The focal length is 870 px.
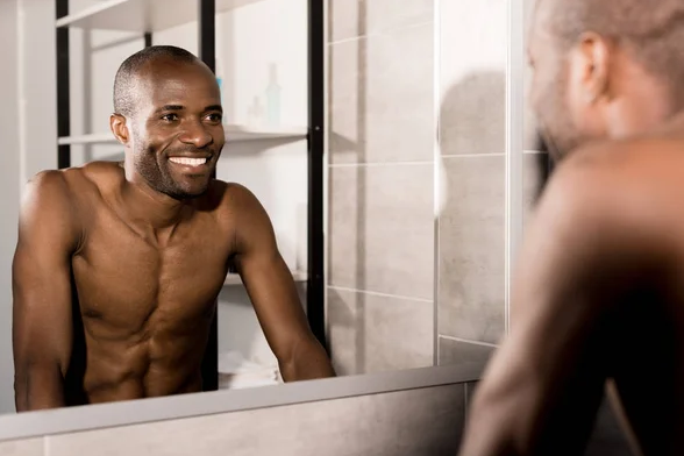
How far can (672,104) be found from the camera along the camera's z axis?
56 centimetres

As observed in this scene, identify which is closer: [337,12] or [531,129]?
[531,129]

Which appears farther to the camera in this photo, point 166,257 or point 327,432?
point 166,257

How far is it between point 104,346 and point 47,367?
0.12 m

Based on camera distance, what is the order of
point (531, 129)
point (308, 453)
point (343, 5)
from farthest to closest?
point (343, 5) > point (531, 129) > point (308, 453)

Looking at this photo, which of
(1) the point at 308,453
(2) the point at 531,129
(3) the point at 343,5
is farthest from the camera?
(3) the point at 343,5

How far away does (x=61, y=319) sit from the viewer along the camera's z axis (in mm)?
1165

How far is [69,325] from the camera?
117cm

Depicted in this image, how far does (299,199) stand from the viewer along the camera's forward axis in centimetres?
174

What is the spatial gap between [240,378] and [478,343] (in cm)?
37

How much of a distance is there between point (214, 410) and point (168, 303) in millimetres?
345

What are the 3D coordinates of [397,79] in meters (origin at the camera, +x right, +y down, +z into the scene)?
(0.11, -0.28, 1.66)

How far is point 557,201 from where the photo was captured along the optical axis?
496 millimetres

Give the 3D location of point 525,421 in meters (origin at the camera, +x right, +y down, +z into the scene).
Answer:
(0.11, 0.12, 0.52)

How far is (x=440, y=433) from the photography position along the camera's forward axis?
3.93 feet

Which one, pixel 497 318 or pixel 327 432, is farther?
pixel 497 318

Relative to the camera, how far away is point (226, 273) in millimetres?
1373

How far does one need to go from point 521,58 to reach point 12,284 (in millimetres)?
796

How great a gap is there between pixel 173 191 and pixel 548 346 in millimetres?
899

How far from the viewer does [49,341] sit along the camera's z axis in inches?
45.6

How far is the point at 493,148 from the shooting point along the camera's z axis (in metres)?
1.30

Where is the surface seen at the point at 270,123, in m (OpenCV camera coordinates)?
(-0.14, -0.21, 1.73)

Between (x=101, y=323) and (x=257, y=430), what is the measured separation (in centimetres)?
34
